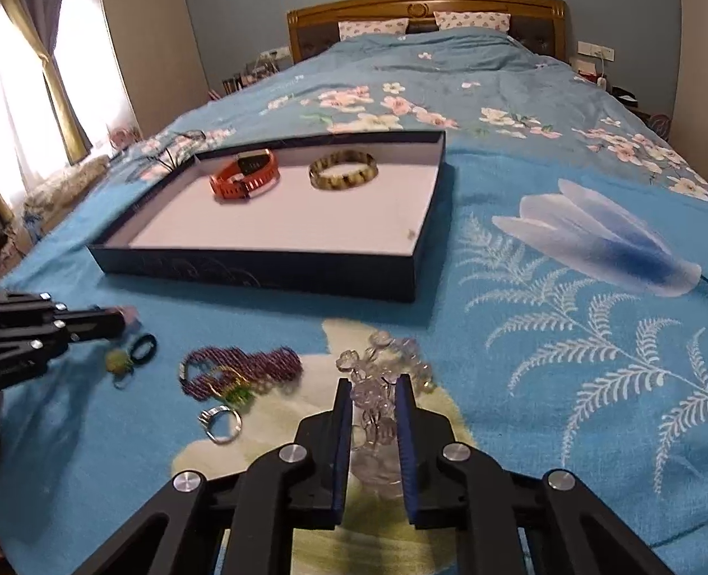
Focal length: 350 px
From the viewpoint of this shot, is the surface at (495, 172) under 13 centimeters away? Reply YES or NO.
NO

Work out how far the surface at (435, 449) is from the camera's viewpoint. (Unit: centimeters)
Approx. 7.9 centimeters

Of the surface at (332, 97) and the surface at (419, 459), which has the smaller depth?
The surface at (419, 459)

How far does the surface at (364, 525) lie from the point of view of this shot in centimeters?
Approx. 10.3 centimeters

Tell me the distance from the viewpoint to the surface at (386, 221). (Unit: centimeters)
Approx. 23.9 centimeters

